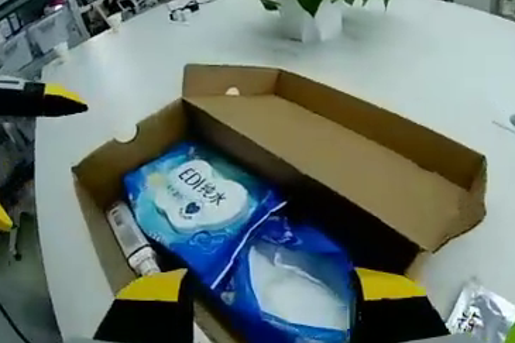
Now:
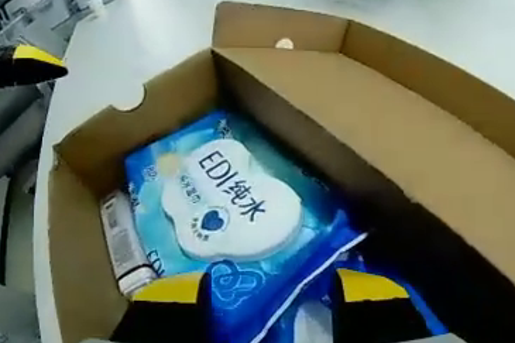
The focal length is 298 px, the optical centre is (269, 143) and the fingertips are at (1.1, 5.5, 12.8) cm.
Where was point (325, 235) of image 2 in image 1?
[261, 205]
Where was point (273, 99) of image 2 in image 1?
[226, 131]
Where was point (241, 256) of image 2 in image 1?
[213, 225]
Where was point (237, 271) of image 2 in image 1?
[211, 236]
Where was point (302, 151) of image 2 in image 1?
[246, 162]
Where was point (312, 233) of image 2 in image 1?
[255, 207]
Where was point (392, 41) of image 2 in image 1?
[312, 84]
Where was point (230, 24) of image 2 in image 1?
[195, 80]
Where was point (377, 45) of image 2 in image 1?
[300, 87]
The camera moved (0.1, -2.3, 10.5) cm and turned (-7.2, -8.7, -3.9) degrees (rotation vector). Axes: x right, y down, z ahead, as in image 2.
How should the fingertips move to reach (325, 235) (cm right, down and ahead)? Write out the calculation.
Match in image 1: (261, 205)
Lens distortion: small
Without the rotation = (261, 205) rotated by (7.2, 8.7, 3.9) degrees = (303, 168)
Parallax in y = 168 - 235 = -67 px
Pixels from centre = 168 - 143 = 25 px
Depth = (focal length * move down - pixels from centre * move ahead) / parallax = (298 * (-2.3) - 25 * 10.5) / (-67) = (-685.4 - 262.5) / (-67) = -947.9 / (-67) = 14.1 cm
Right of the camera: about 2.8 cm
Down from the camera: about 4.6 cm
Offset = (right, down, depth) - fingertips = (2.8, 4.6, 14.1) - (1.1, 5.5, 12.8) = (1.7, -0.9, 1.3) cm
Between the fingers? maybe
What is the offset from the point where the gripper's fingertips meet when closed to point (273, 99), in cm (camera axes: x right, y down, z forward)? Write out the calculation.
Match in image 1: (226, 131)
Lens distortion: small
Without the rotation = (226, 131) rotated by (7.2, 8.7, 3.9) degrees = (273, 92)
Parallax in y = 92 - 99 = -7 px, too small to triangulate
Estimated depth: about 17.0 cm
Right of the camera = (x - centre x) * depth / focal length = (273 - 269) * 17.0 / 298 = 0.2 cm
Down from the camera = (y - centre y) * depth / focal length = (99 - 143) * 17.0 / 298 = -2.5 cm
Offset = (right, down, depth) - fingertips = (0.2, -2.5, 17.0) - (1.1, 5.5, 12.8) = (-0.9, -8.0, 4.2) cm
Between the fingers? no
